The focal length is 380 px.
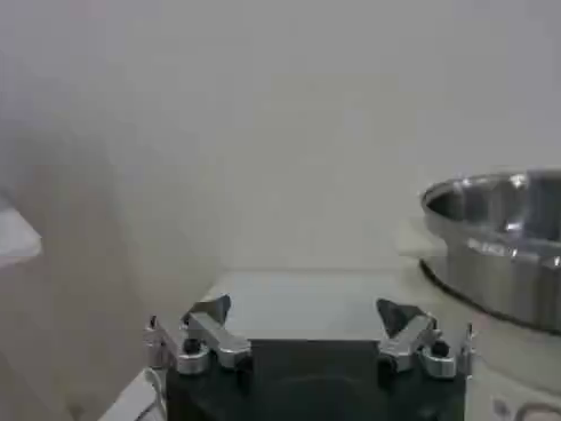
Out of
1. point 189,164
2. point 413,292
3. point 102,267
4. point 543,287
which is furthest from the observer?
point 102,267

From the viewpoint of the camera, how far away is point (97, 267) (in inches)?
36.15

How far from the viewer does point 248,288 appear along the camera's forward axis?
717mm

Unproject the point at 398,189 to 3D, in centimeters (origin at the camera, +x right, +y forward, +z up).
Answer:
(21.6, 68.9, 3.9)

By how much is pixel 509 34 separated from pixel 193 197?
629 millimetres

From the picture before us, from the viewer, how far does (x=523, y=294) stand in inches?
11.65

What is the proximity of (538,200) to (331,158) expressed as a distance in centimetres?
34.0

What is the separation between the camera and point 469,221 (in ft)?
1.59

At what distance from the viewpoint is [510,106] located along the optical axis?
0.60 m

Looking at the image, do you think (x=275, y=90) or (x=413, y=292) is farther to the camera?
(x=275, y=90)

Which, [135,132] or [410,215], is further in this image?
[135,132]

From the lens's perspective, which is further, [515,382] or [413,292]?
[413,292]

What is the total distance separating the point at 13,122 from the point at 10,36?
0.18 m

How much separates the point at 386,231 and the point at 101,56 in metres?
0.66

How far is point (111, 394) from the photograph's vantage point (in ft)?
3.50

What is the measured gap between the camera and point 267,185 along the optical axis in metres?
0.75

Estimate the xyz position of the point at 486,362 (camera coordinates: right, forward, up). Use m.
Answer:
(0.191, 0.344, -0.141)

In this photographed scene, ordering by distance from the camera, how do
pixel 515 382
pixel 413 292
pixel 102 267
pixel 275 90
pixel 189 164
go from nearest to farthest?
1. pixel 515 382
2. pixel 413 292
3. pixel 275 90
4. pixel 189 164
5. pixel 102 267

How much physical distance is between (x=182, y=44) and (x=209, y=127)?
0.520ft

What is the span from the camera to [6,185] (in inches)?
35.65

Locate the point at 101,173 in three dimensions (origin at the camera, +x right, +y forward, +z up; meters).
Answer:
(-0.394, 0.831, 0.082)

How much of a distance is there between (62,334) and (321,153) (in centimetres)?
86.3

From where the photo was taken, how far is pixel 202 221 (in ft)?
2.67
